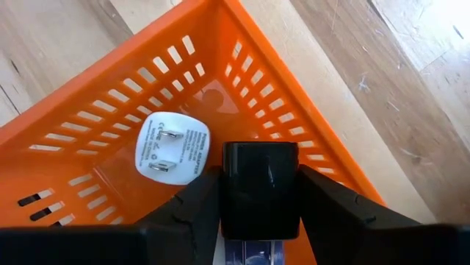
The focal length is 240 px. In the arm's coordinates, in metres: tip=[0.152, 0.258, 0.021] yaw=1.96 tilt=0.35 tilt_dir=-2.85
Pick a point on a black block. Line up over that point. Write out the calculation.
Black block: at (261, 183)
Where the gripper would land: (264, 174)
Offset right in the image ≈ -0.003 m
Offset up in the image ≈ -0.001 m
Image right, in the arm's axes = (cos(yaw), sin(yaw)) = (cos(1.96), sin(1.96)) = (-0.379, 0.925)
Image up, in the arm's axes = (-sin(yaw), cos(yaw)) = (-0.925, -0.379)
Move = offset right · image right + offset up · image up = -0.003 · (-0.379, 0.925) + (-0.001) · (-0.925, -0.379) = (0.002, -0.002) m
New position = tip + move = (0.152, 0.258) + (0.002, -0.002) = (0.154, 0.256) m
Distance to move = √(0.002² + (-0.002)²) = 0.003 m
Lined up to begin with (within 0.02 m)? 0.003 < 0.02, so yes
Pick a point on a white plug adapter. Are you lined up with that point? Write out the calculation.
White plug adapter: at (172, 150)
Where the gripper would land: (264, 174)
Offset right in the image ≈ -0.040 m
Offset up in the image ≈ 0.011 m
Image right, in the arm's axes = (cos(yaw), sin(yaw)) = (cos(1.96), sin(1.96)) = (-0.379, 0.925)
Image up, in the arm's axes = (-sin(yaw), cos(yaw)) = (-0.925, -0.379)
Move = offset right · image right + offset up · image up = -0.040 · (-0.379, 0.925) + 0.011 · (-0.925, -0.379) = (0.005, -0.041) m
New position = tip + move = (0.152, 0.258) + (0.005, -0.041) = (0.157, 0.217) m
Distance to move = √(0.005² + (-0.041)²) = 0.041 m
Lined up (within 0.02 m)? 0.041 ≥ 0.02, so no
